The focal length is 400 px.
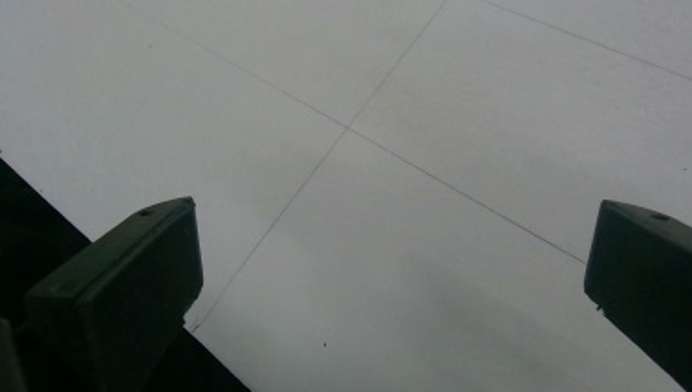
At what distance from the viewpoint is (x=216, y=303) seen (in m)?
0.167

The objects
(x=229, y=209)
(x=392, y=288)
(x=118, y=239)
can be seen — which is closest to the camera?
(x=118, y=239)

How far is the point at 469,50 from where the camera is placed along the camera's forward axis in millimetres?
185

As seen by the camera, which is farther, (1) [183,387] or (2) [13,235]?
(2) [13,235]

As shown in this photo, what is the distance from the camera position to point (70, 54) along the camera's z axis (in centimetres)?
23.2

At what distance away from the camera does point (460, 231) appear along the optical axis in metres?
0.158

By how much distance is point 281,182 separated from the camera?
0.180 metres

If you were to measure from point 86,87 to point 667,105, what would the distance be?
0.283m

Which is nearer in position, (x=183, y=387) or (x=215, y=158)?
(x=183, y=387)

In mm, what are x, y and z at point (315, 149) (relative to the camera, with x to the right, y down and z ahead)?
(-14, -21, 182)

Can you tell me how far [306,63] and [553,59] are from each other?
0.381 ft

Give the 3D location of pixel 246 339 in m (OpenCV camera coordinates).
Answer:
(-0.040, 0.057, 0.159)

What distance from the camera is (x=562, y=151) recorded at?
161mm

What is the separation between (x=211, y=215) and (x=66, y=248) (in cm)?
7.3

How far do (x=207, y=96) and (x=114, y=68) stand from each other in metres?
0.064

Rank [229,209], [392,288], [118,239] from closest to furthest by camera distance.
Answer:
1. [118,239]
2. [392,288]
3. [229,209]

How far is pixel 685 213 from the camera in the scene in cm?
14.5

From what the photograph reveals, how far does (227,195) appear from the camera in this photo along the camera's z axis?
0.599ft

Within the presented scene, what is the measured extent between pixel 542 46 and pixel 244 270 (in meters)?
0.167

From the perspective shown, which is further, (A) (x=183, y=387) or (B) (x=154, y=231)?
(A) (x=183, y=387)

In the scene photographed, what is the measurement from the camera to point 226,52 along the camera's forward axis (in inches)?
8.34

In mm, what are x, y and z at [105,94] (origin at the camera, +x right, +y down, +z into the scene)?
(-131, -55, 217)
